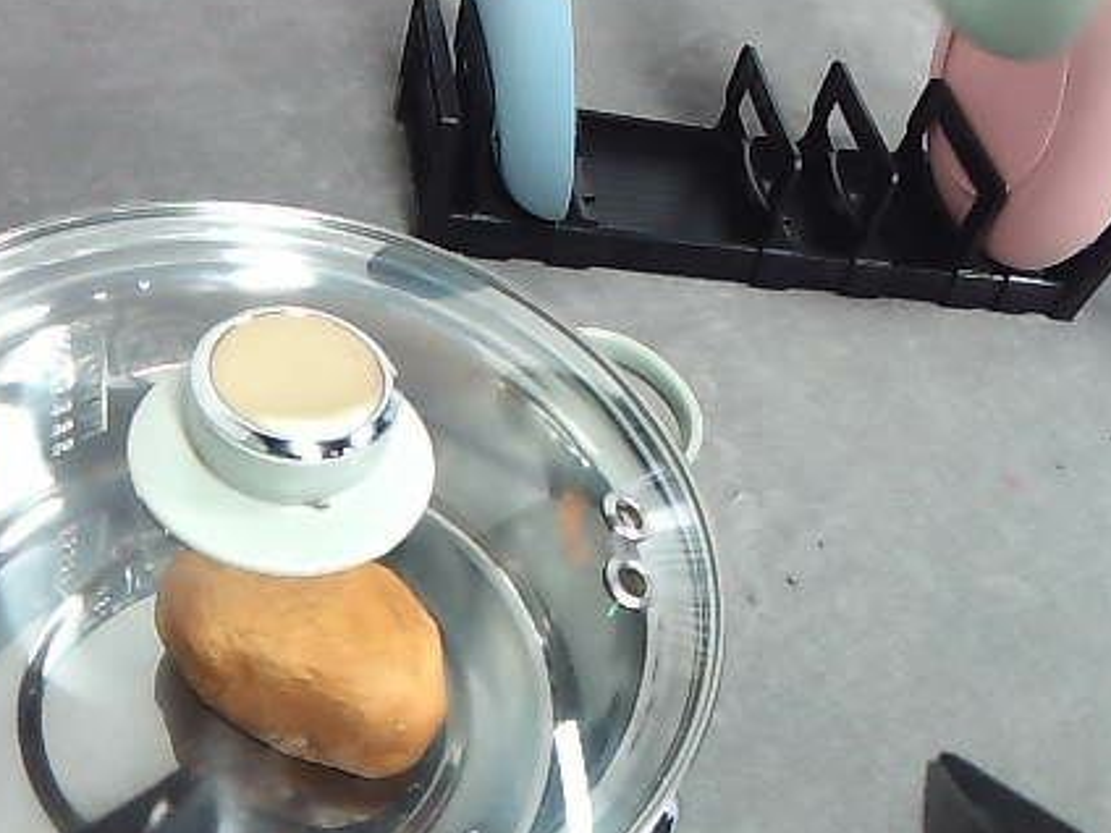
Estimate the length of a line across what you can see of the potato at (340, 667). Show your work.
Real size ≈ 7.8 cm
Endpoints: (172, 656), (444, 675)
Size in pixels = √((444 − 172)² + (675 − 656)²) = 273 px
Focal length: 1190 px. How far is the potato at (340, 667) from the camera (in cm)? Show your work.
Depth = focal length × real size / size in pixels = 1190 × 7.8 / 273 = 34.0 cm
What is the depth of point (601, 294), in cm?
62.7
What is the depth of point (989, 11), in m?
0.56
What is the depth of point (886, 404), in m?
0.64
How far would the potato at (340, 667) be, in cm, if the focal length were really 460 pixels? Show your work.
Depth = focal length × real size / size in pixels = 460 × 7.8 / 273 = 13.1 cm
